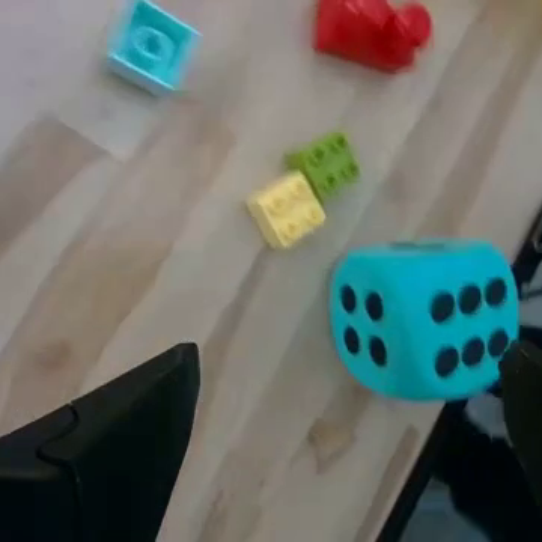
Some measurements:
- If the end effector should aim straight at the red block at column 375, row 35, what in-plane move is needed in centimeters? A rough figure will do.
- right by 3 cm / up by 9 cm
- Determine how far the end effector tips are from the light blue block at column 405, row 285. Measure in centimeters. A rough figure will do.
- 14 cm
- How far is the green block at column 324, row 160 from the end of the gripper fingers in centimeters? A rough figure will do.
- 18 cm
- Estimate how far from the lens the red block at column 375, row 35 is. Measure in centimeters. A rough figure will do.
- 27 cm
